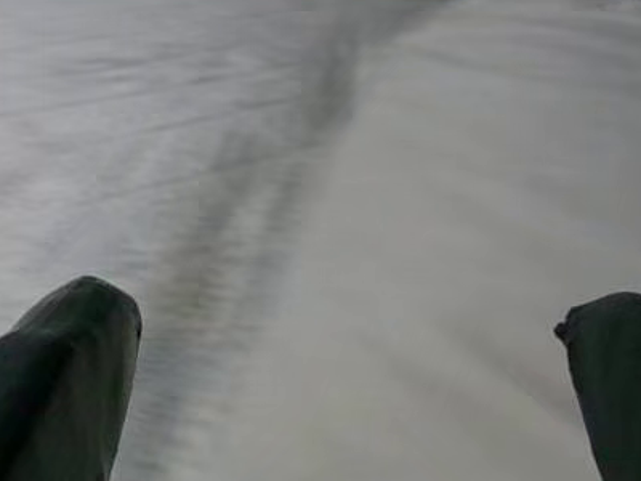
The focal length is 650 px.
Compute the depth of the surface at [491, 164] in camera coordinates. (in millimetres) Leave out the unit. 298
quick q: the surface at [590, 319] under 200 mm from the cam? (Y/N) Y
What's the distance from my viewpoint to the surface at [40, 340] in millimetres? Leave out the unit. 72
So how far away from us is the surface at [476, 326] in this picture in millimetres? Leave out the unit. 217
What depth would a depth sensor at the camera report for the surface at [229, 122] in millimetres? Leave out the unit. 719
